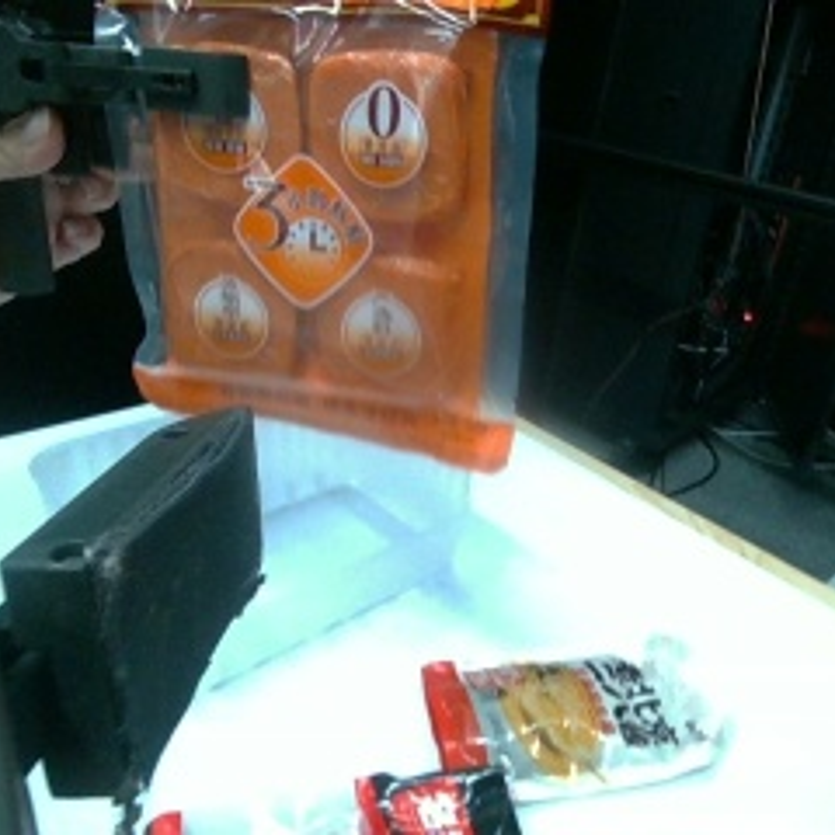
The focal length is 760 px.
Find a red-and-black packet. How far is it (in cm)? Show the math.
Position in the image: (447, 801)
Endpoints: (360, 800), (509, 800)
Span in pixels = 509 - 360 = 149 px
True span ~ 6.8 cm
Distance = focal length * true span / span in pixels = 760 * 6.8 / 149 = 34.7 cm
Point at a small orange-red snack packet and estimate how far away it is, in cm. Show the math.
Position in the image: (328, 217)
Endpoints: (126, 234), (527, 234)
Span in pixels = 527 - 126 = 401 px
True span ~ 17.7 cm
Distance = focal length * true span / span in pixels = 760 * 17.7 / 401 = 33.5 cm
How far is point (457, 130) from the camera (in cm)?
29.7
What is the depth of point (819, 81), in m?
1.844
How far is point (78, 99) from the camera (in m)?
0.284
